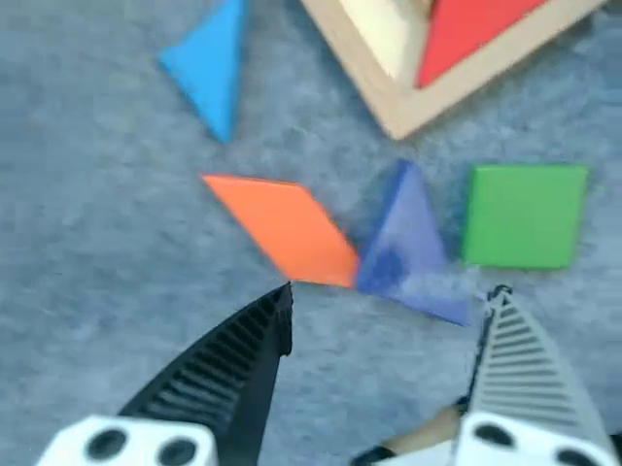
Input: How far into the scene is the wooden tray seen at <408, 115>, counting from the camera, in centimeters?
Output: About 14.0 cm.
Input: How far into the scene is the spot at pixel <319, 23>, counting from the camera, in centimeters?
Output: About 13.6 cm.
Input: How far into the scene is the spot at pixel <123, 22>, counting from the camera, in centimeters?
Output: About 15.1 cm.
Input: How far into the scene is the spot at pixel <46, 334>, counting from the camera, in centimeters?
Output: About 18.8 cm.
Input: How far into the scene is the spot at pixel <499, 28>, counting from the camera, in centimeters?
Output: About 13.0 cm.
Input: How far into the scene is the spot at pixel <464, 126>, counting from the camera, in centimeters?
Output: About 14.8 cm.
